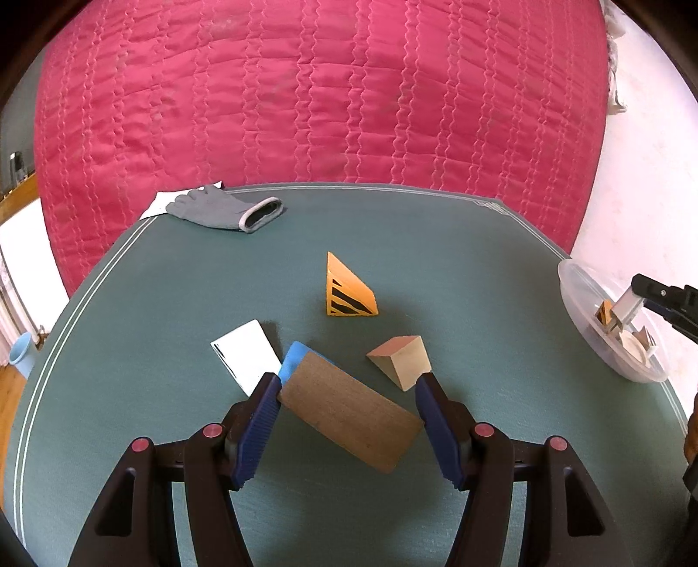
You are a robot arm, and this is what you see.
How much distance separates the camera from point column 484, row 384 in centimetres? 17.2
How much distance separates the camera from point column 490, row 220 in centimetres? 43.5
How much distance separates the camera from point column 385, row 529 in centimetres? 9.9
How much distance separates the camera from point column 224, row 249 in centimetres? 27.8
